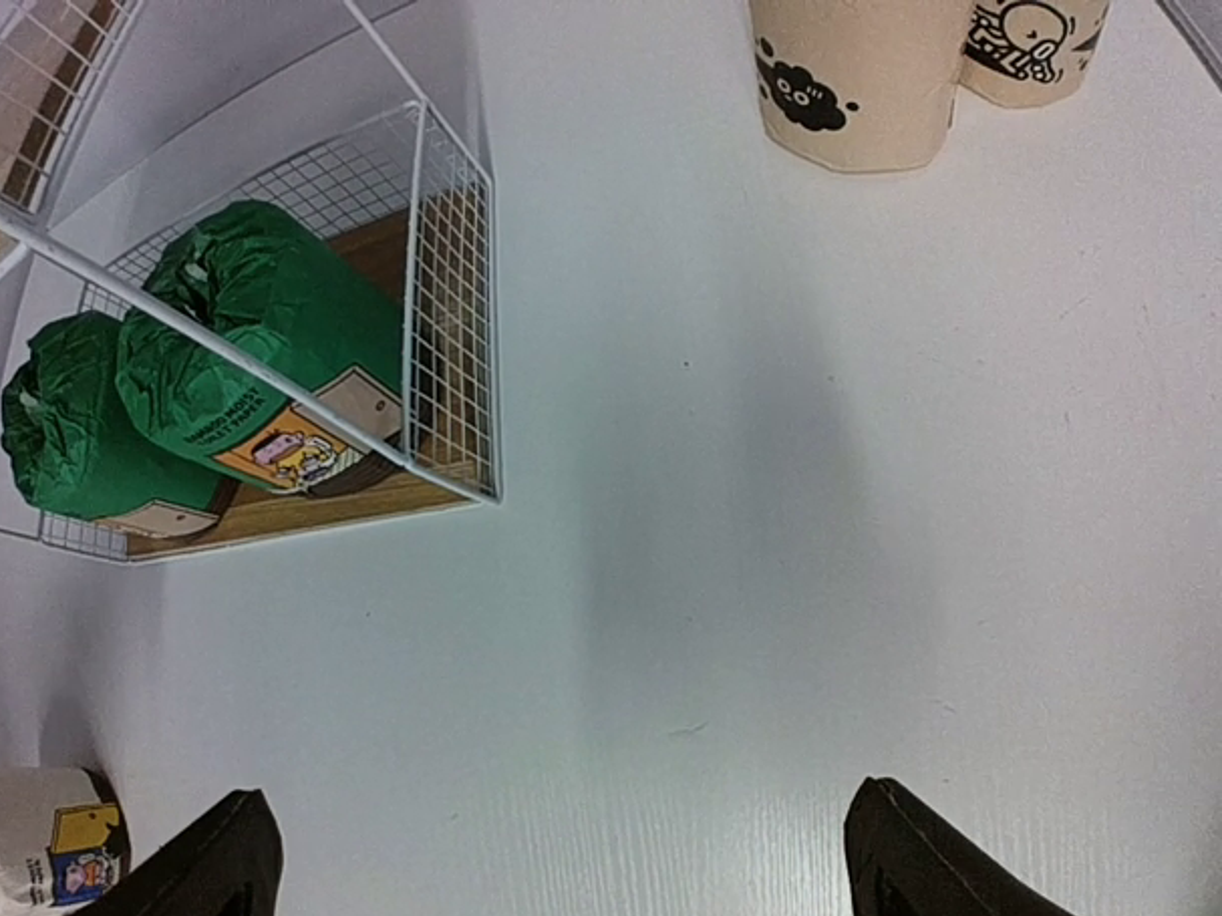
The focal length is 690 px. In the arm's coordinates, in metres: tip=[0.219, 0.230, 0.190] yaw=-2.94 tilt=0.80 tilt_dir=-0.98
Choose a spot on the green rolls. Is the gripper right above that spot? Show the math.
Green rolls: pixel (284, 292)
Spot straight below the gripper: (734, 721)
Error right in the picture ≈ -0.136 m
Error up in the picture ≈ 0.163 m
Picture right, in the arm's axes = (cos(yaw), sin(yaw)) = (cos(-2.94), sin(-2.94)) = (-0.980, -0.200)
Picture up, in the arm's axes = (-sin(yaw), cos(yaw)) = (0.200, -0.980)
Move = error right × picture right + error up × picture up = -0.136 × (-0.980, -0.200) + 0.163 × (0.200, -0.980) = (0.166, -0.133) m
Target = tip + move = (0.219, 0.230) + (0.166, -0.133) = (0.385, 0.097) m
Distance to move = √(0.166² + (-0.133)²) = 0.213 m
Lined up (within 0.02 m)? 0.213 ≥ 0.02, so no
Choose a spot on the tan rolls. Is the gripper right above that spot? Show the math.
Tan rolls: pixel (850, 83)
Spot straight below the gripper: (734, 721)
Error right in the picture ≈ 0.087 m
Error up in the picture ≈ 0.253 m
Picture right, in the arm's axes = (cos(yaw), sin(yaw)) = (cos(-2.94), sin(-2.94)) = (-0.980, -0.200)
Picture up, in the arm's axes = (-sin(yaw), cos(yaw)) = (0.200, -0.980)
Move = error right × picture right + error up × picture up = 0.087 × (-0.980, -0.200) + 0.253 × (0.200, -0.980) = (-0.035, -0.265) m
Target = tip + move = (0.219, 0.230) + (-0.035, -0.265) = (0.184, -0.035) m
Distance to move = √((-0.035)² + (-0.265)²) = 0.267 m
Lined up (within 0.02 m)? 0.267 ≥ 0.02, so no
